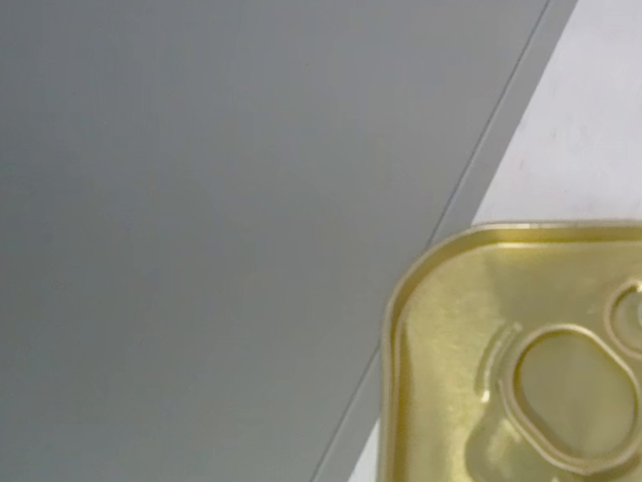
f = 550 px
Prompt: Please determine how far apart the point at (389, 400) and the point at (463, 205) are. In mm, please. Digits only.
Response: 174

Prompt: Please determine how far apart the point at (479, 197) and the point at (602, 155) are. In mm, please. Digits only.
Response: 58

Prompt: Which is closest to the camera between the point at (389, 400) and the point at (463, 205)?
Response: point at (389, 400)

Prompt: Estimate depth: the point at (630, 36). In mm, please. Digits only.
Response: 251

Prompt: Estimate the camera's range to the point at (479, 197). In mm, please. Digits only.
Response: 246

Prompt: Along the viewing direction, how far away is the point at (602, 155) (mm)? Digits only.
Response: 228

